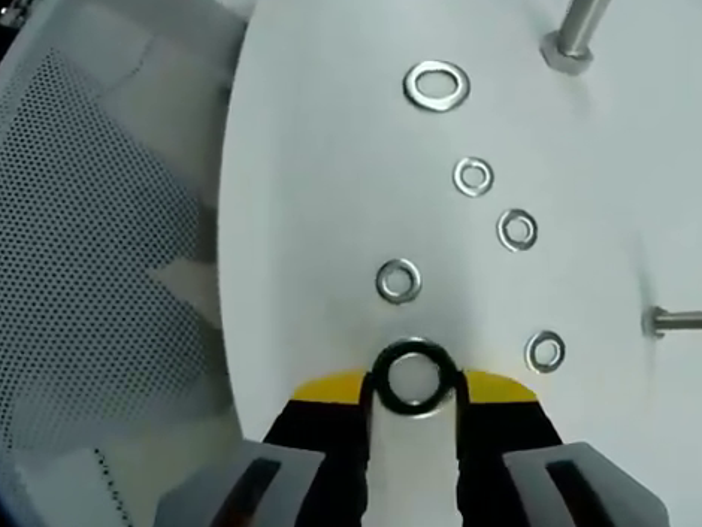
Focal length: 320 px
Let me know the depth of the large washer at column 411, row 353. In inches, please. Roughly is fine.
5 inches

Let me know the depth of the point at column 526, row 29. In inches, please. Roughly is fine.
5 inches

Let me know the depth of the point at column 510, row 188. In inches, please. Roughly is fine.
5 inches

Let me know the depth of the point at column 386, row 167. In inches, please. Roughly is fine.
6 inches

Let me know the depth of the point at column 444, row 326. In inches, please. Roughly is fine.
5 inches

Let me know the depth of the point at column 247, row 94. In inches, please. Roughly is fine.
7 inches

